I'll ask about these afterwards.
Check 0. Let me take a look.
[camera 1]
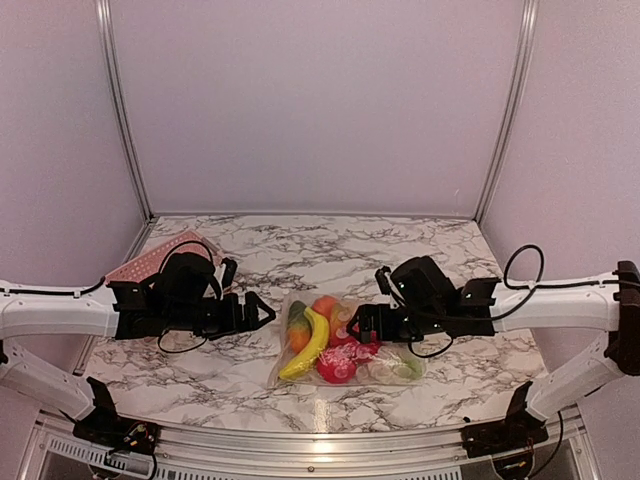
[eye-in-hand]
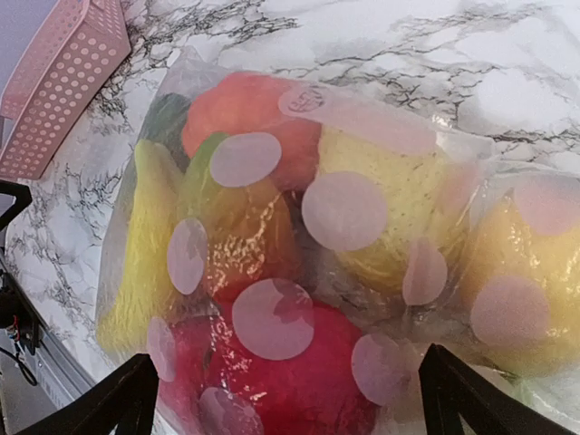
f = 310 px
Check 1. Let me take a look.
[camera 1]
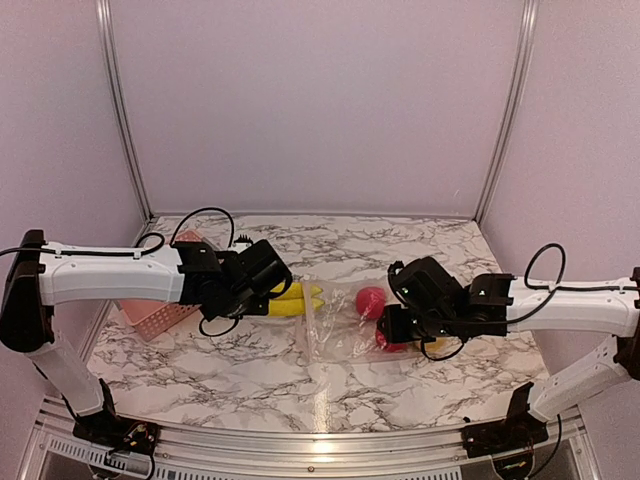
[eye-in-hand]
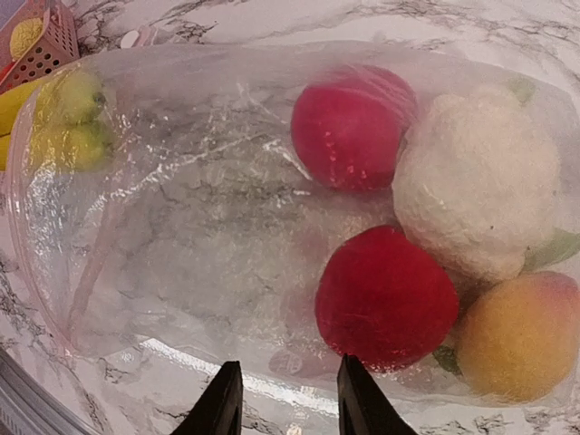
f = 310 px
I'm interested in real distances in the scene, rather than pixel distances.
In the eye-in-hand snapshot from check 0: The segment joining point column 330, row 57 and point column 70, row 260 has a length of 0.350 metres.
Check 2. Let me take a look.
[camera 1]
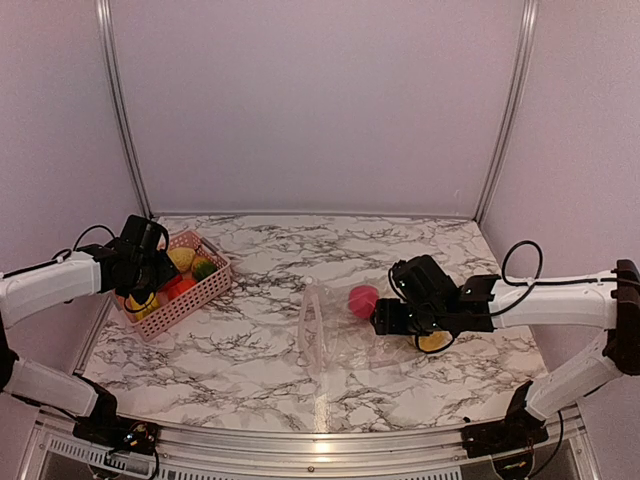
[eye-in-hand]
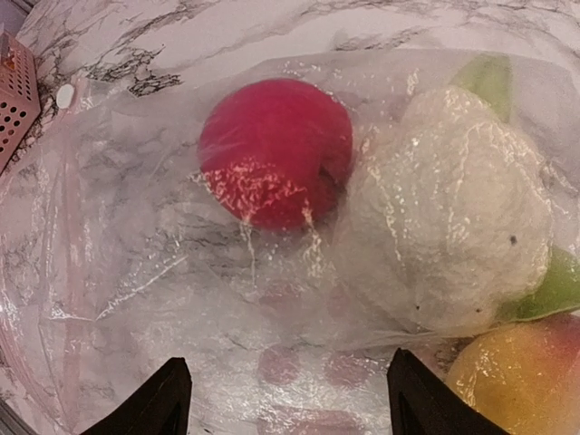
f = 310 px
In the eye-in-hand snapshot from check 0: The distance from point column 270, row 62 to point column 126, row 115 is 0.174 metres.
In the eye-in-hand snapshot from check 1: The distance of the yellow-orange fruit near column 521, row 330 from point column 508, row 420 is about 0.116 metres.
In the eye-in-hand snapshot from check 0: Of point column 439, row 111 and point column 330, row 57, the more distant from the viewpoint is point column 330, row 57.
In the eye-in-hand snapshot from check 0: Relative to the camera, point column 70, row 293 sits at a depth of 0.306 metres.
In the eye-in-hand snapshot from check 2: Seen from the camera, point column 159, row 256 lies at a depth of 0.208 metres.
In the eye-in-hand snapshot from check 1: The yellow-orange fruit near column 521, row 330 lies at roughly 0.111 metres from the camera.
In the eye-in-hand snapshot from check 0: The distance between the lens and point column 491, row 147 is 0.150 metres.
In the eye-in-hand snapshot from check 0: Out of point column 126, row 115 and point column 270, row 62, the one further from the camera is point column 126, row 115.
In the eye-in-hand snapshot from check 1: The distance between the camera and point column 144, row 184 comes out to 0.250 metres.
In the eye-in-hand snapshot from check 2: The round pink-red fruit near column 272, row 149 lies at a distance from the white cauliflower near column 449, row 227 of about 0.076 metres.
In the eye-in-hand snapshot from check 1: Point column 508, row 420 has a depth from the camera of 0.151 metres.
